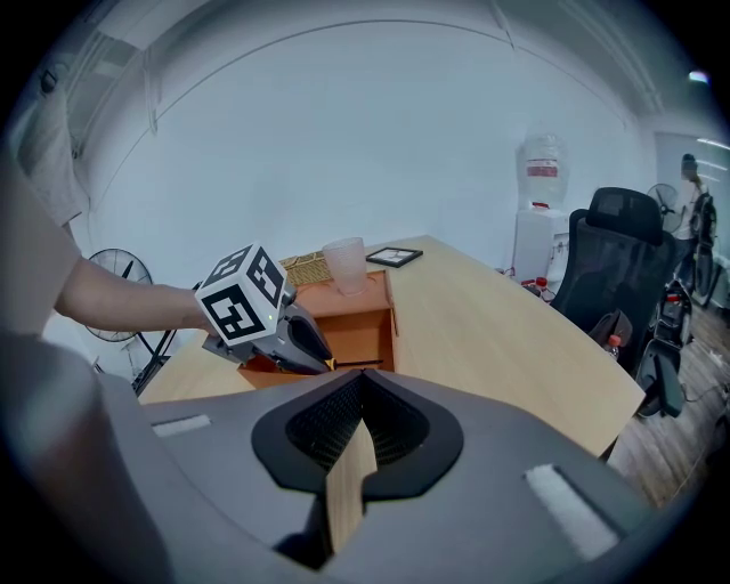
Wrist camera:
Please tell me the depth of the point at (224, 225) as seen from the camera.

0.822 m

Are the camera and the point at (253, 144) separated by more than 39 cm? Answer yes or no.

yes

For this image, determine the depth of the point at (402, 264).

0.590 m

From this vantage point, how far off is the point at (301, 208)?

0.827 m

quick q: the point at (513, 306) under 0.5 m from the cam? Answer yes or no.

yes

